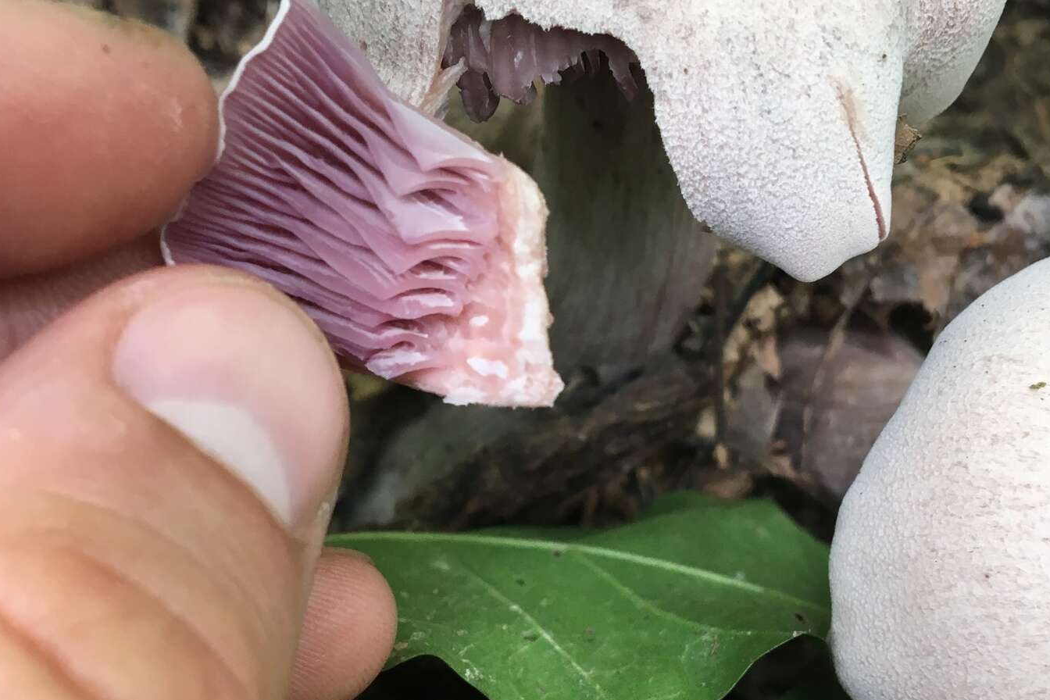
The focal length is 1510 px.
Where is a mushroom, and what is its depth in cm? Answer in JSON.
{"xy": [373, 219], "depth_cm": 12.6}
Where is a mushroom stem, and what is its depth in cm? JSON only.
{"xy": [603, 223], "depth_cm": 17.1}
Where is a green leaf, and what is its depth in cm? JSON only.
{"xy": [606, 614], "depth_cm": 15.1}
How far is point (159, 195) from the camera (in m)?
0.13
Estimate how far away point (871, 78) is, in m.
0.12
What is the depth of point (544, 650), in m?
0.15
